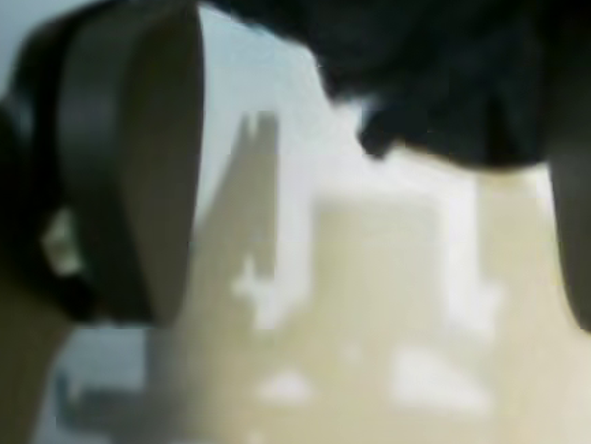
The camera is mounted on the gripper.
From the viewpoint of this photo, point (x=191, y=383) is 225 mm away.
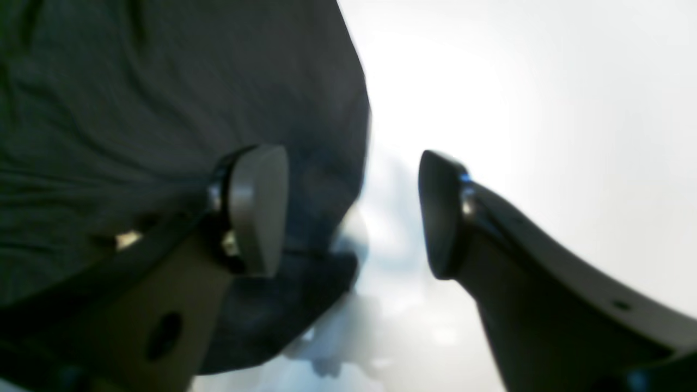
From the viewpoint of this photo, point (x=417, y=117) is 187 mm away.
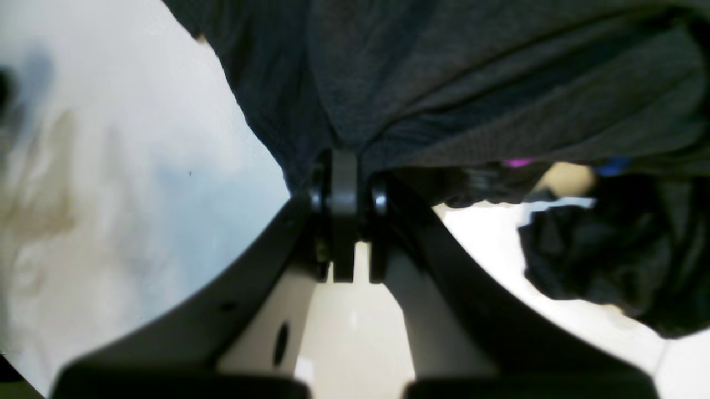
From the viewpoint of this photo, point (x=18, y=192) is 257 mm away.
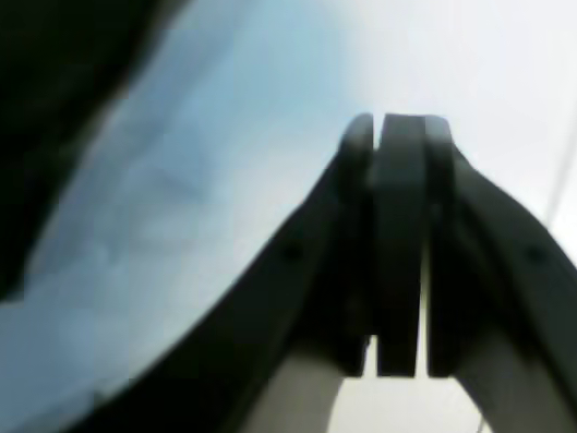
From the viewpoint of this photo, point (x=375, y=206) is 87 mm away.
